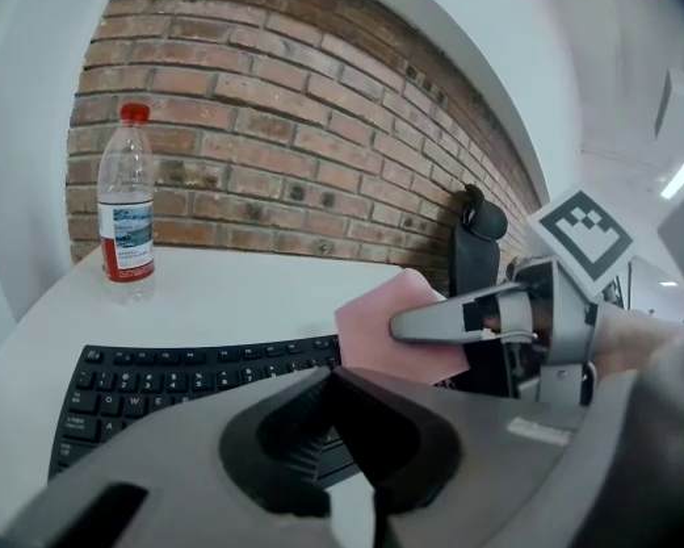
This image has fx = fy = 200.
Prompt: How far is the spot at 290,283 from where the picture was taken in millimeters? Leave out the unit.
Response: 349

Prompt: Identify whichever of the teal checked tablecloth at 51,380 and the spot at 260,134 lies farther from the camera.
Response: Can't see any teal checked tablecloth.

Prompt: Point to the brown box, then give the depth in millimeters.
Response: Not in view.

Prompt: Do you have the keyboard in sight?
Response: Yep.

Prompt: Is the cloth at 381,327 nearer than 100 millimetres to the camera or not?
Response: Nope.

